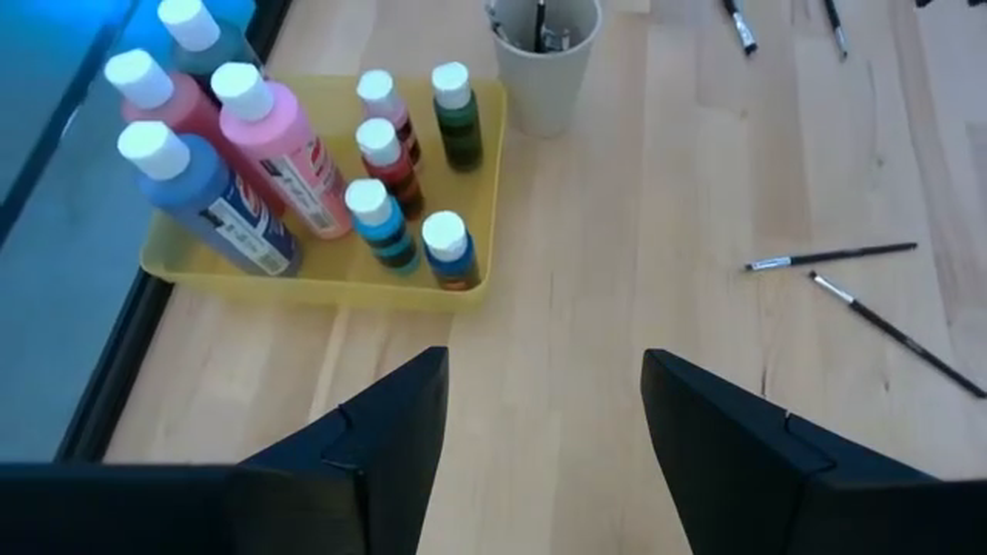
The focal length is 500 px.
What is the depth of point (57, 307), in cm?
134.0
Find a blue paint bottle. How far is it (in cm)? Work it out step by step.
Position in the image: (190, 184)
Opposite edges: (185, 225), (234, 176)
Size in pixels = sqrt((234 - 185)^2 + (225 - 176)^2) = 69 px
Real size ≈ 4.3 cm
Depth = focal length * real size / size in pixels = 500 * 4.3 / 69 = 31.2 cm
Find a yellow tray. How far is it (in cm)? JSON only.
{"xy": [358, 285], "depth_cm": 34.6}
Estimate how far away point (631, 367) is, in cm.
37.7
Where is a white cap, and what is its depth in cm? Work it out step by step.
Position in the image: (151, 147)
Opposite edges: (138, 167), (171, 131)
Size in pixels = sqrt((171 - 138)^2 + (167 - 131)^2) = 49 px
Real size ≈ 2.7 cm
Depth = focal length * real size / size in pixels = 500 * 2.7 / 49 = 27.6 cm
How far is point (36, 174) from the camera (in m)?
1.51
